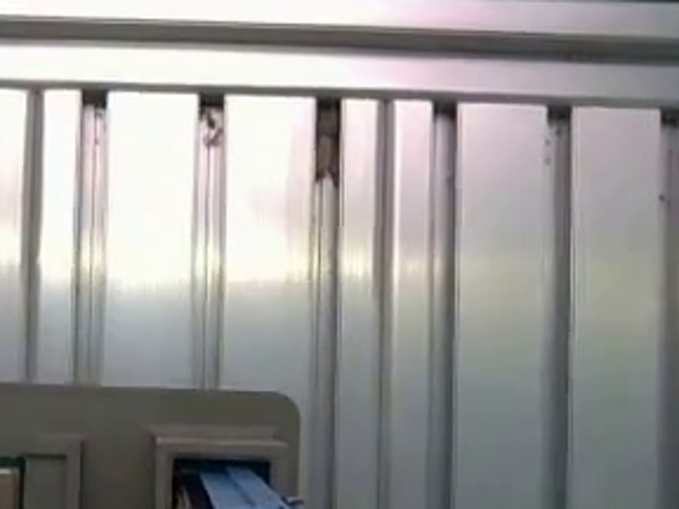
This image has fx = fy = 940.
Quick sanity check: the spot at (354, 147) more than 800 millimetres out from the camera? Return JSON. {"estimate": false}
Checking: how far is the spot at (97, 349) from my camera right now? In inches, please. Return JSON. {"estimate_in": 12}
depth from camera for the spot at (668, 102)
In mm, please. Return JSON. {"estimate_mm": 354}
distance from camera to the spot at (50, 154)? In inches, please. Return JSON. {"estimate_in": 12}
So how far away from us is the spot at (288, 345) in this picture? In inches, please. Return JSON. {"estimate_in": 13}
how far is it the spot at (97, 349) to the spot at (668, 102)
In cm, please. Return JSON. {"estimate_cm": 21}
